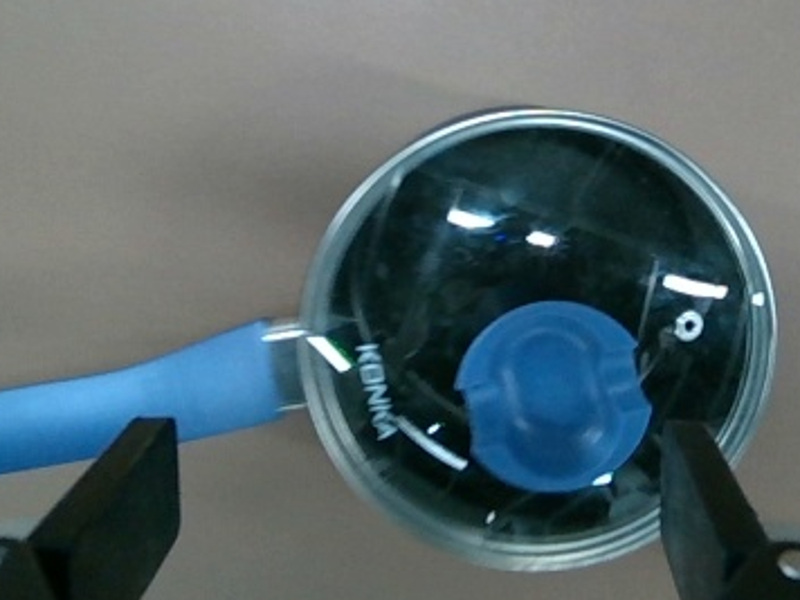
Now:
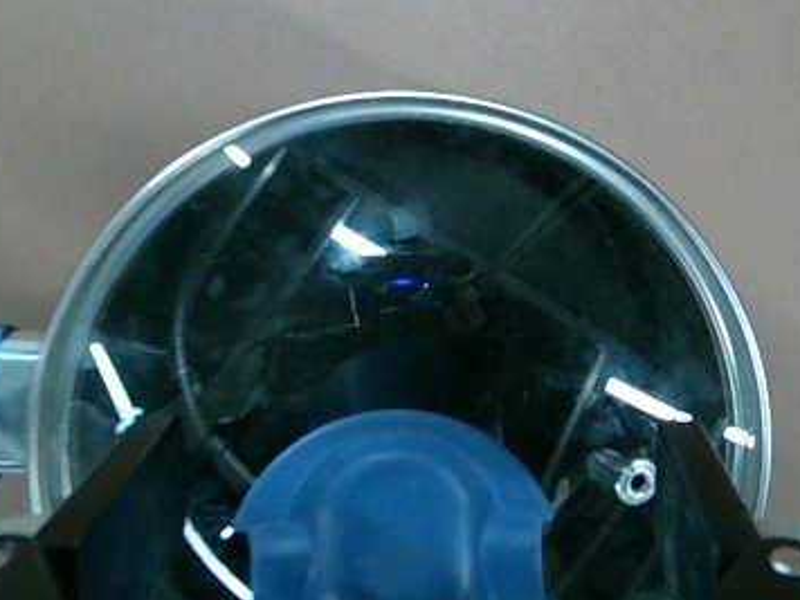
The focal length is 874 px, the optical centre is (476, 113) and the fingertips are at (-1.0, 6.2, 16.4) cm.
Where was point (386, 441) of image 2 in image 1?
[532, 322]
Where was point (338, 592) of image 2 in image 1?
[522, 415]
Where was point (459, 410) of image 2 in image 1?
[569, 297]
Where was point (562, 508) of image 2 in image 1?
[651, 371]
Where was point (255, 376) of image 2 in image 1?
[426, 322]
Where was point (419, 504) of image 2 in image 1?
[558, 356]
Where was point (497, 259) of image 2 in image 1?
[569, 208]
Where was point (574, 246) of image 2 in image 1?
[619, 187]
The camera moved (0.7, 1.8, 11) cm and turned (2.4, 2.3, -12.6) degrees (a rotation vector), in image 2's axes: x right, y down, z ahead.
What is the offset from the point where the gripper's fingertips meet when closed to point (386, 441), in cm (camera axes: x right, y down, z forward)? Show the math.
In image 1: (532, 322)
Lens distortion: small
With the camera's turn undone = (532, 322) rotated by (-2.4, -2.3, 12.6) degrees = (446, 364)
Shift in y = 364 − 441 = -77 px
Pixels from centre = 364 − 113 = 251 px
Depth = (focal length × move down − pixels from centre × move ahead) / shift = (874 × 1.8 − 251 × 11) / (-77) = (1573.2 − 2761) / (-77) = -1187.8 / (-77) = 15.4 cm
Right of the camera = (x − centre x) × depth / focal length = (386 − 476) × 15.4 / 874 = -1.6 cm
Down from the camera = (y − centre y) × depth / focal length = (441 − 113) × 15.4 / 874 = 5.8 cm
From the fingertips = (right, down, depth) − fingertips = (-1.6, 5.8, 15.4) − (-1.0, 6.2, 16.4) = (-0.6, -0.4, -1.0) cm
Would the fingertips close on that exact spot? yes
